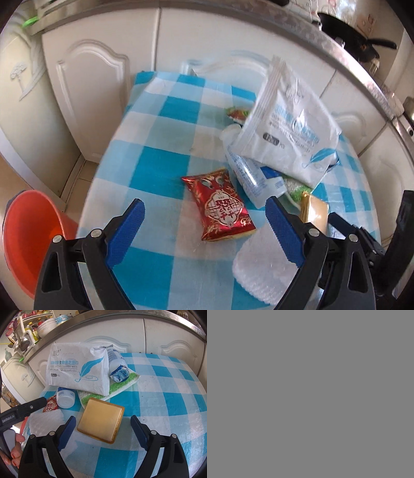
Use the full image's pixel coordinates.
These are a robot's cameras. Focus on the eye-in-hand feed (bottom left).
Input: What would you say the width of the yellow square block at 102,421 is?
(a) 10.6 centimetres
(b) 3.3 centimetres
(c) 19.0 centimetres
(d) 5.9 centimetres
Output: d
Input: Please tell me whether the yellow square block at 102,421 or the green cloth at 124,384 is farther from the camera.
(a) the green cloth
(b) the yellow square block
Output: a
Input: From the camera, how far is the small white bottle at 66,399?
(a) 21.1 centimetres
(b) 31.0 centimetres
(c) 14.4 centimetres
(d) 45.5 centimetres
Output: c
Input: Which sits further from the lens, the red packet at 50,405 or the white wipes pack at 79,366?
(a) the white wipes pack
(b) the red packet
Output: b
